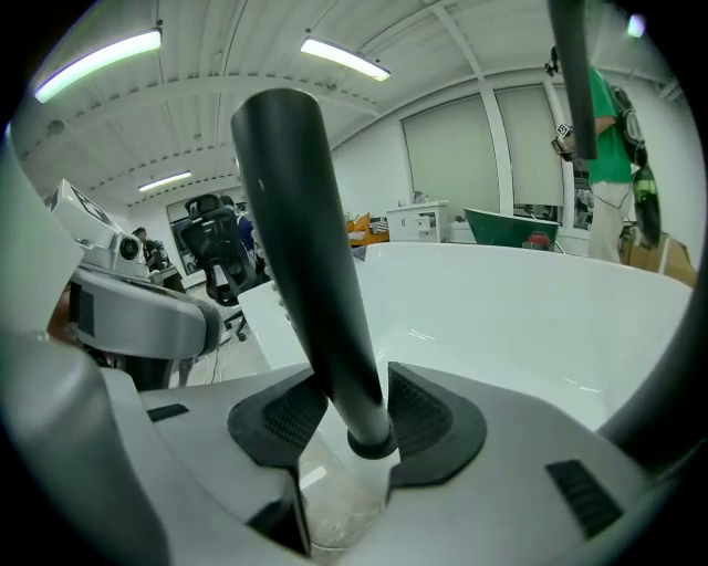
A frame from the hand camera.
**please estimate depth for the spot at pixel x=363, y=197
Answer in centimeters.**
393.0 centimeters, roughly.

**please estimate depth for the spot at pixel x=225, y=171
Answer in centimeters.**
356.5 centimeters, roughly.

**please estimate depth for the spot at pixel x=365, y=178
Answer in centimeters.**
365.1 centimeters, roughly.

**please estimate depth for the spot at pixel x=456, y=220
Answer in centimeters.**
268.2 centimeters, roughly.

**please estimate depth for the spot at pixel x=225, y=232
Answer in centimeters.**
101.0 centimeters, roughly.

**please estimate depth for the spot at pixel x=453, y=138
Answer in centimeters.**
210.8 centimeters, roughly.

